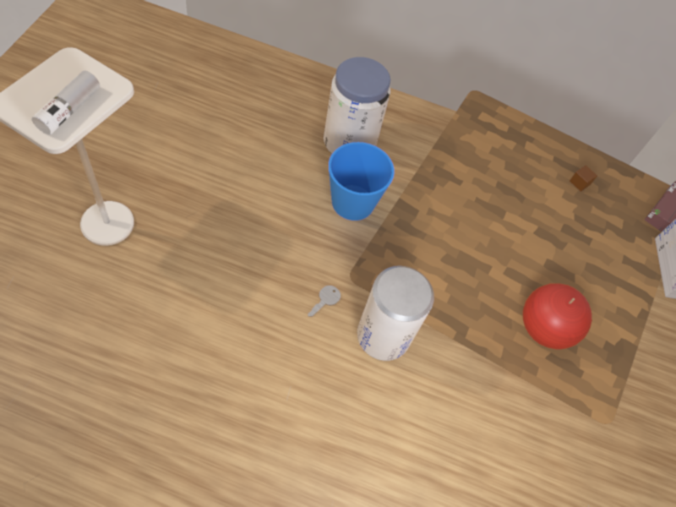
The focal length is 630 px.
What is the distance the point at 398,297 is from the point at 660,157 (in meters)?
1.73

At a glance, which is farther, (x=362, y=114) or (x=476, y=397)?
(x=362, y=114)

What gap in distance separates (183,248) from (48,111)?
26.9 cm

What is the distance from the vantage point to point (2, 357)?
70.5 cm

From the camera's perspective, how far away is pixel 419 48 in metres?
1.34

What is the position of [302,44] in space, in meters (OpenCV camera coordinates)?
(-0.080, -0.475, 1.441)

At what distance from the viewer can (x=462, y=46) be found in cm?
129.7

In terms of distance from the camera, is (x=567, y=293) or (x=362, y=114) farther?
(x=362, y=114)

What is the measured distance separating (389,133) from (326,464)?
0.49 meters

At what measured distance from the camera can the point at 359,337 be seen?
0.75 metres

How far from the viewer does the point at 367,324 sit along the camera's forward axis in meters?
0.71

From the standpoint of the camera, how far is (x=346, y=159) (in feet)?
2.75

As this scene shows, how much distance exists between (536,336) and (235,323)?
361 millimetres

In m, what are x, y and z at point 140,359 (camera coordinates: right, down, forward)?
(-0.225, 0.121, 0.723)

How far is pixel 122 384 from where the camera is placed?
0.71 metres

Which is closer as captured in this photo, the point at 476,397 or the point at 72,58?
the point at 72,58

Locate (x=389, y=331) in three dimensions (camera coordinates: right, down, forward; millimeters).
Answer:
(56, 84, 683)

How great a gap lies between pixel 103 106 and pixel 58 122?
4.7 cm

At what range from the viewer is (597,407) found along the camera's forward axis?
76.1cm

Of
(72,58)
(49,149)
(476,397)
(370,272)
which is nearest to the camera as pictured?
(49,149)

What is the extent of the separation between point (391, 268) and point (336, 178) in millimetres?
211

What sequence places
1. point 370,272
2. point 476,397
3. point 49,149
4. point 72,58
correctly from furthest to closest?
1. point 370,272
2. point 476,397
3. point 72,58
4. point 49,149

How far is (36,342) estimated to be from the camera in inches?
28.28
